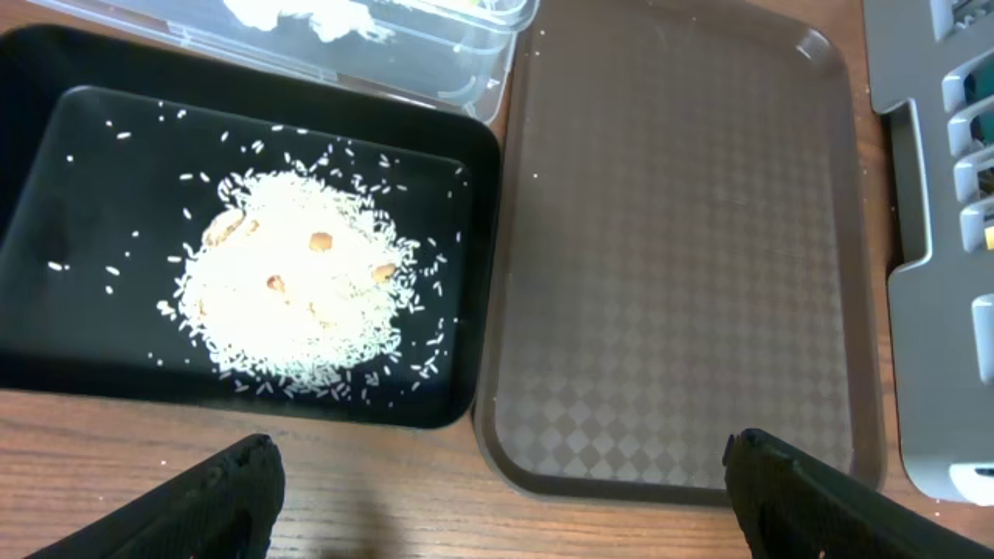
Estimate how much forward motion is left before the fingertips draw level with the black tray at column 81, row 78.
24.2 cm
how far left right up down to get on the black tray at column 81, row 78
Left by 24.5 cm, up by 5.0 cm
